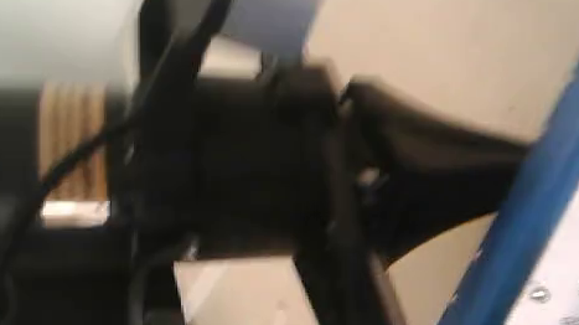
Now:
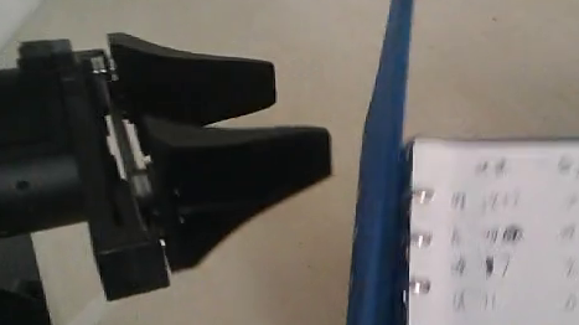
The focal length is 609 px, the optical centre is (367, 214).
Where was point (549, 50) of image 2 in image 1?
out of view
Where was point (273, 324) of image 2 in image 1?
hidden
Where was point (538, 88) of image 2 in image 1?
out of view
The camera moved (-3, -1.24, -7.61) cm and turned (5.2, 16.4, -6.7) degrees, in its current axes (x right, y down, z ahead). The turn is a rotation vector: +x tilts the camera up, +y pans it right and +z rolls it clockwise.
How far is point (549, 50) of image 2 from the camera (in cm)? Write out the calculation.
In image 1: out of view, so can't triangulate
Depth by eye: about 33.2 cm
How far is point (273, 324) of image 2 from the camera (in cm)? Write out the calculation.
In image 1: hidden, so can't triangulate
Depth by eye: about 35.6 cm
